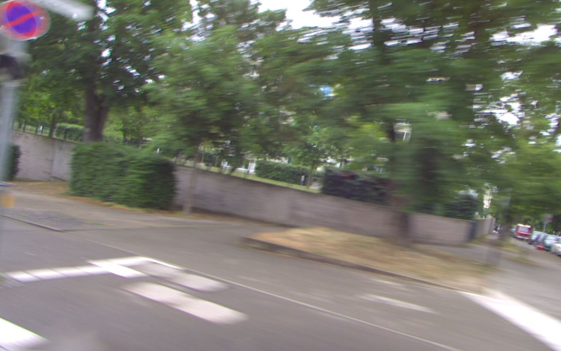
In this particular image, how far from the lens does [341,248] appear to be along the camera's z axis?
9.66m

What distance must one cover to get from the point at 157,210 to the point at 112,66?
22.1 feet

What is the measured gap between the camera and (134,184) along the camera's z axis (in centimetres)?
1442

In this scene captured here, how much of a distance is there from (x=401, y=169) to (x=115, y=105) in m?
15.3

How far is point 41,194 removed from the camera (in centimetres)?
1669

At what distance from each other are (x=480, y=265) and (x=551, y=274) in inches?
148

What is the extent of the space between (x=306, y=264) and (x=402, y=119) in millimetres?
3180

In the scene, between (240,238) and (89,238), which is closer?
(89,238)

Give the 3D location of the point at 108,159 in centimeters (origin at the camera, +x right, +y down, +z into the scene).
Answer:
(-566, -50, 1549)

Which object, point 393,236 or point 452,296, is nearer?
point 452,296

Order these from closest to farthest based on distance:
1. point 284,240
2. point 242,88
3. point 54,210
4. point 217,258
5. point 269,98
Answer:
1. point 217,258
2. point 284,240
3. point 54,210
4. point 242,88
5. point 269,98

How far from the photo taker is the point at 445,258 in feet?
34.3

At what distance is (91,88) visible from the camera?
688 inches

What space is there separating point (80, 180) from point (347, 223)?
956 cm

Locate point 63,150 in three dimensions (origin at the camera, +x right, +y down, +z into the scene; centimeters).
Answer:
(-1107, -118, 2426)

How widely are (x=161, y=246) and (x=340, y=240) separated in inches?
167

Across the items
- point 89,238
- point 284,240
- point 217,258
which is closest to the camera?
point 217,258

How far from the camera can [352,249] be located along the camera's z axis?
9634mm

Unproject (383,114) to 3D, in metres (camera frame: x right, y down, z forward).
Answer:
(2.64, -1.51, 11.16)

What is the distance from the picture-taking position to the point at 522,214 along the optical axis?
20558 mm

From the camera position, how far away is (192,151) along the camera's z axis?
44.4 feet

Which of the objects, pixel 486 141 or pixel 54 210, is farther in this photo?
pixel 54 210

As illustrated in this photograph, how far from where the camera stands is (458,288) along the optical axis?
7.58 metres
